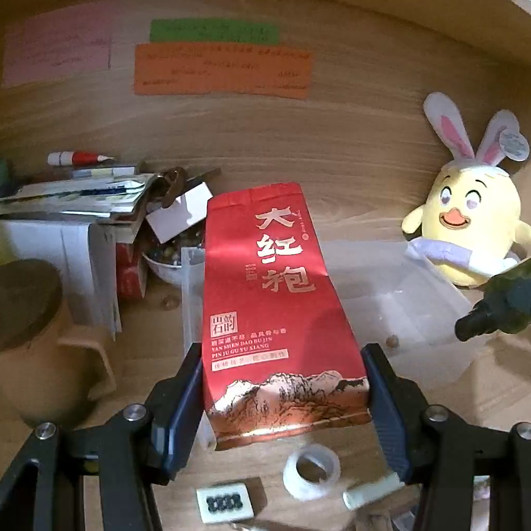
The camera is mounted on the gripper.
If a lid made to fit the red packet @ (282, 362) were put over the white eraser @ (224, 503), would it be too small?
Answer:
No
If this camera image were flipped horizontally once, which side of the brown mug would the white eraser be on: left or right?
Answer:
Left
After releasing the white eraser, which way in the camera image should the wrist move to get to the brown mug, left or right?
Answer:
Left
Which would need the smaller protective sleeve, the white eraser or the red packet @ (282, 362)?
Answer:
The white eraser
